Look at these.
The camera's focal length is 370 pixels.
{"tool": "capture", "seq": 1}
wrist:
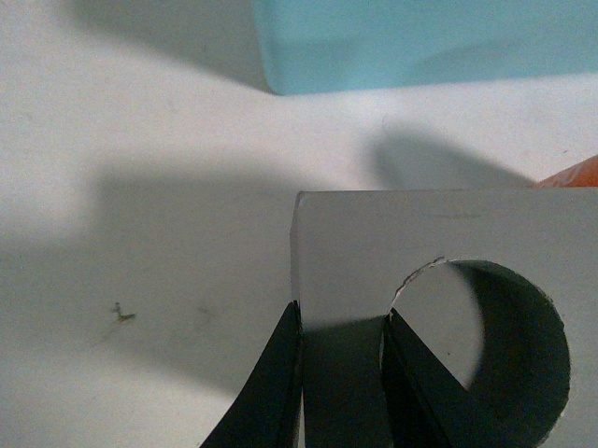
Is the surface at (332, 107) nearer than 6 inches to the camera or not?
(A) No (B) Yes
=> A
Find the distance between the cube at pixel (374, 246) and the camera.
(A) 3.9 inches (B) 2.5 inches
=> A
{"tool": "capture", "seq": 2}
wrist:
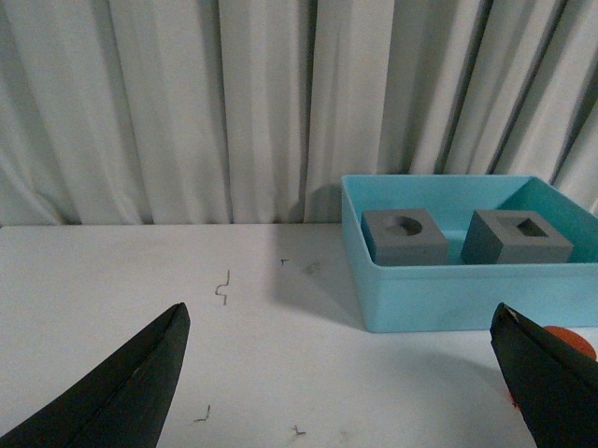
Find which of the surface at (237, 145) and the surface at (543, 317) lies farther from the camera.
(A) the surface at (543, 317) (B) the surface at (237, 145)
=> B
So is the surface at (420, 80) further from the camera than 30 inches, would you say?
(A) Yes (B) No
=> B
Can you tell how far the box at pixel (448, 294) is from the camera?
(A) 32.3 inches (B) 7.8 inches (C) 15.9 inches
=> C
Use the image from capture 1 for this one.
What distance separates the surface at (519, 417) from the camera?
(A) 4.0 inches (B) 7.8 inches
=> A
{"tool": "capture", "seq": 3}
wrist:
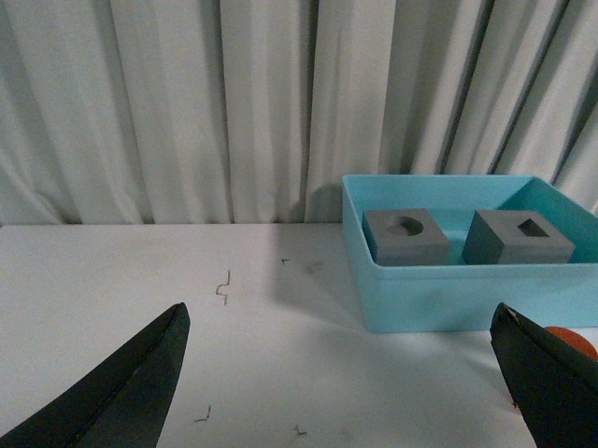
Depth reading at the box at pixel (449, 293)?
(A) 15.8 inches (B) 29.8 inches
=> A
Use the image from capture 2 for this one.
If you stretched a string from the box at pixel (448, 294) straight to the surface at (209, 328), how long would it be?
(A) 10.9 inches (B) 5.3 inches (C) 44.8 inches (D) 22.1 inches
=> A
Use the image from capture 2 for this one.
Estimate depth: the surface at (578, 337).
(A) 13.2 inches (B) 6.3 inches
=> A
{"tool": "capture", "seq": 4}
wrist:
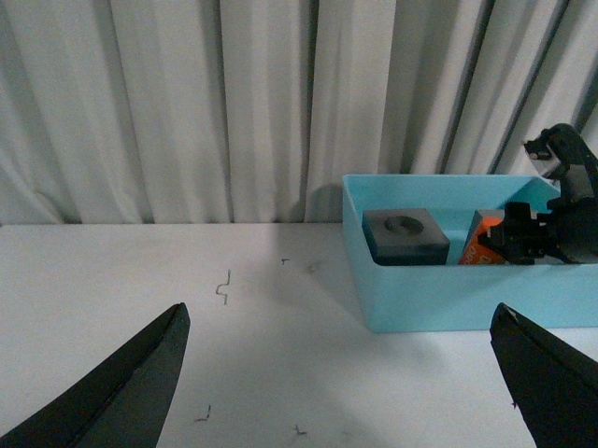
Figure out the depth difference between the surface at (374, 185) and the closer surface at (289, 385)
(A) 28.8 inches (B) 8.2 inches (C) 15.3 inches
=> B
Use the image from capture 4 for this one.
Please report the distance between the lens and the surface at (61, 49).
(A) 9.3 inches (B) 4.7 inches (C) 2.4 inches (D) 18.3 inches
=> D
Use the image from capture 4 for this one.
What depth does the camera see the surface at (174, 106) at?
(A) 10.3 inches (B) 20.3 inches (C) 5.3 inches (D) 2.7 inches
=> B
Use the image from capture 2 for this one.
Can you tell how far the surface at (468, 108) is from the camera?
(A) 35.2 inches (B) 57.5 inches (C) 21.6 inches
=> C
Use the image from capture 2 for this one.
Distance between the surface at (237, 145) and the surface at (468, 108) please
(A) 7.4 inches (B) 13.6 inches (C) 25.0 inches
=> B
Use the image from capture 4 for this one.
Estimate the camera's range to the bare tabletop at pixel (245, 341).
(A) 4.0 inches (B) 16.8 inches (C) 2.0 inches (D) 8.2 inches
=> B
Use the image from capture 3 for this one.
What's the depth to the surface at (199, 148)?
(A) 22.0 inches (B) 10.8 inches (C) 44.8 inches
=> A
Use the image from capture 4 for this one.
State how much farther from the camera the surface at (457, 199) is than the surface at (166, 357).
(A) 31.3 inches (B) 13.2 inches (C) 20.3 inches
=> C
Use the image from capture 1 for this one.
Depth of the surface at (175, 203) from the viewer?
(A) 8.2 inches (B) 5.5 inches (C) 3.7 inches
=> A
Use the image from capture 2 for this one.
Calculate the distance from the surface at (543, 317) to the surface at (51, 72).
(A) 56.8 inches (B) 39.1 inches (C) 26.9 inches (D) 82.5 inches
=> C
